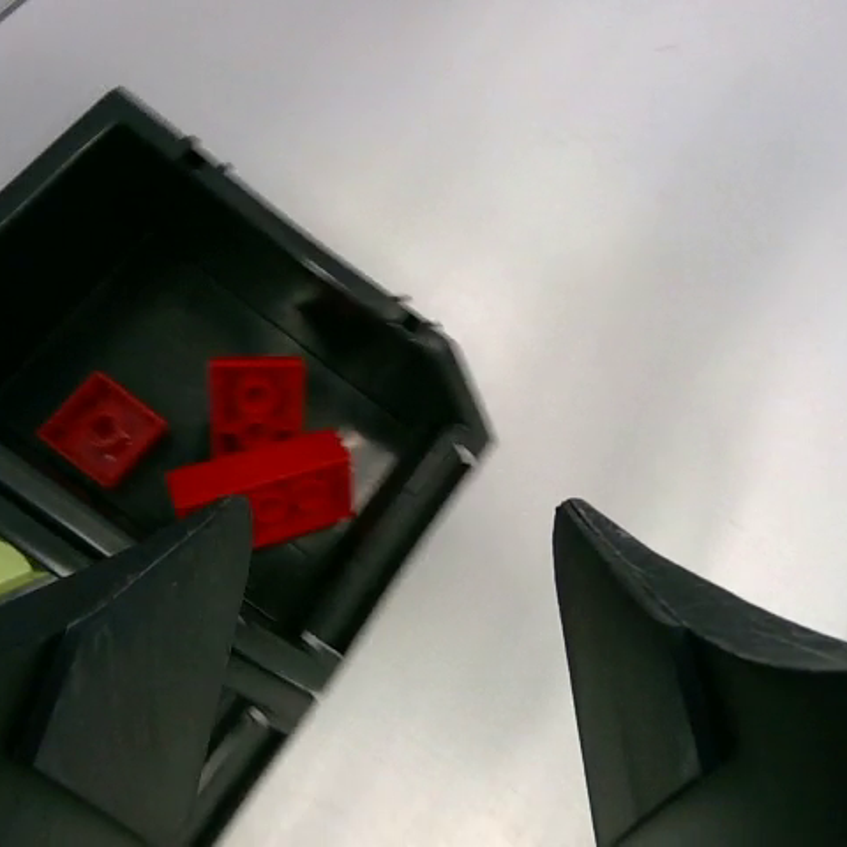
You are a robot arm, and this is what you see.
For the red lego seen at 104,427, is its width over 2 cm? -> yes
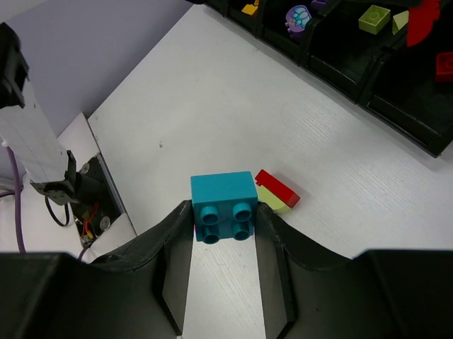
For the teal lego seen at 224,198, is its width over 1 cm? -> yes
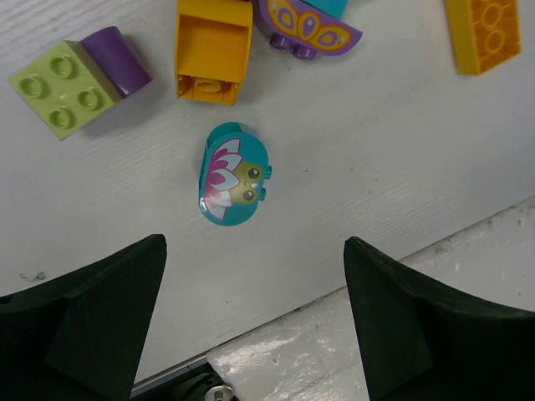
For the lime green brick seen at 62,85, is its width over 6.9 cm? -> no
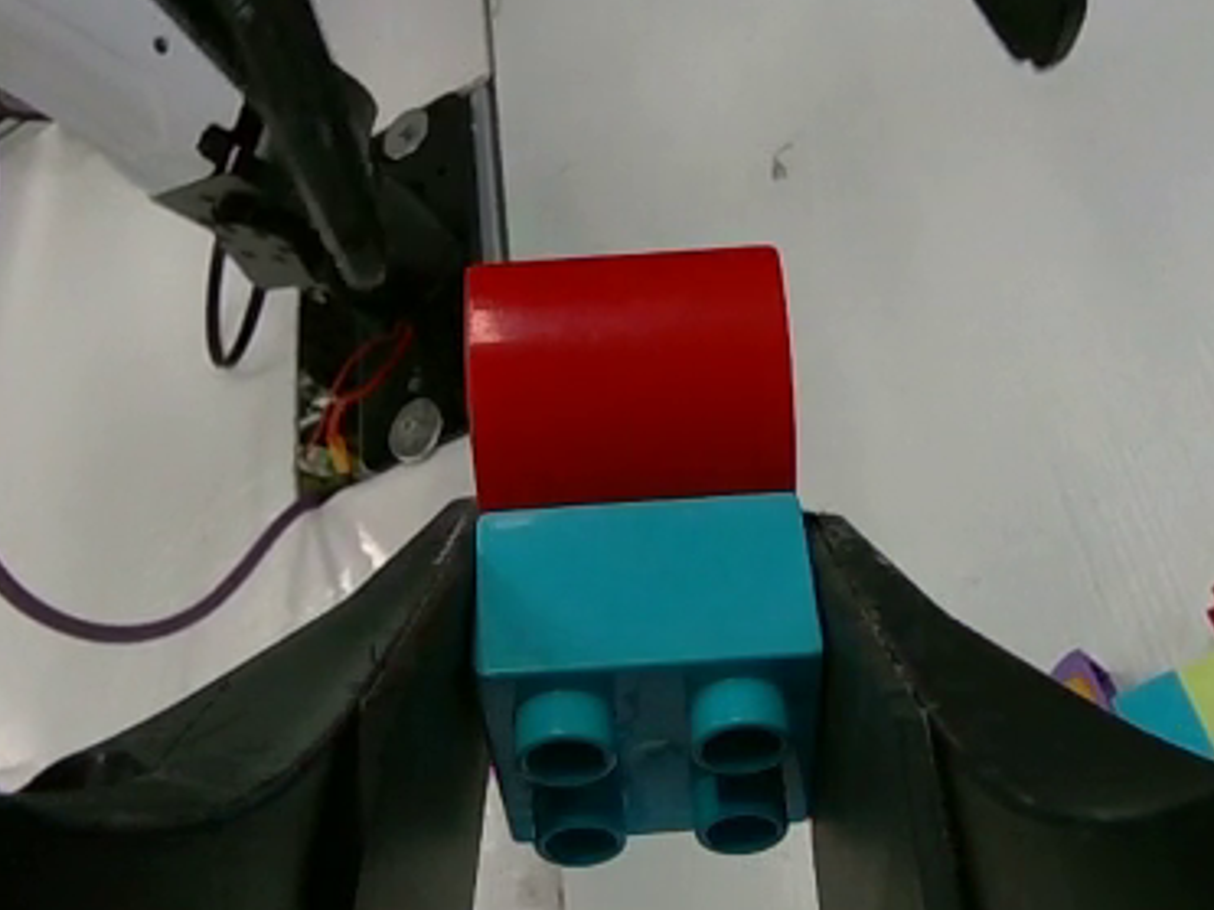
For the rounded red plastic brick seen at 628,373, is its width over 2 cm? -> yes
